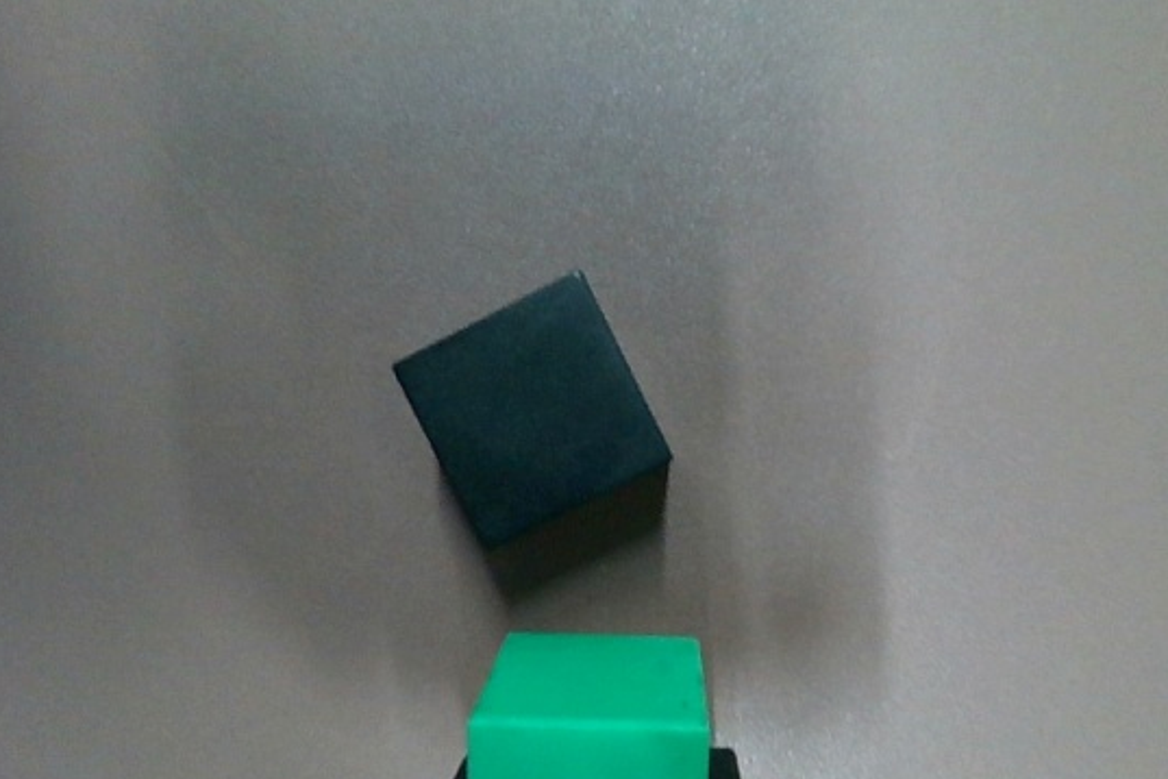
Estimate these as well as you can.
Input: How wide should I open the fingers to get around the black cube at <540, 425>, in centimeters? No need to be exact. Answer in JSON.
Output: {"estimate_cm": 3}
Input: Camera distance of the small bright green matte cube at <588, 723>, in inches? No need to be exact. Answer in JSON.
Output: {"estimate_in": 5}
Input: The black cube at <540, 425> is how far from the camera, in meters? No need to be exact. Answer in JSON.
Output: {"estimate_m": 0.14}
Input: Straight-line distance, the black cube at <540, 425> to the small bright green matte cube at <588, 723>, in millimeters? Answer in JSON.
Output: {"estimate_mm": 47}
